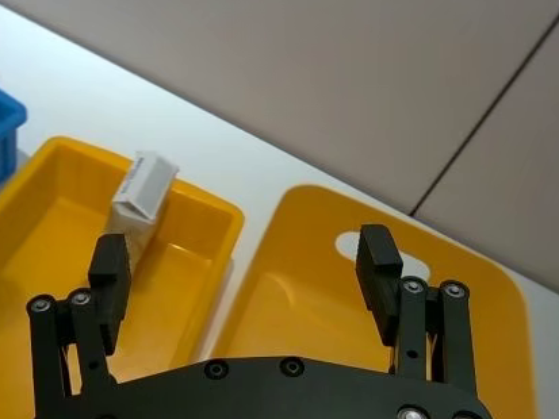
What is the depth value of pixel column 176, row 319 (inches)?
I'd estimate 17.5 inches.
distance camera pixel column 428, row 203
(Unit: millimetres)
Close to 626 millimetres.
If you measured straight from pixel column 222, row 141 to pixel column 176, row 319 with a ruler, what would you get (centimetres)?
Approximately 25.0 centimetres.
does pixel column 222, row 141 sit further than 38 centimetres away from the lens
yes
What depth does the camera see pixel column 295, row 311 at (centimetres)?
That's 49.1 centimetres.
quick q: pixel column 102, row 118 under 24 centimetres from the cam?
no
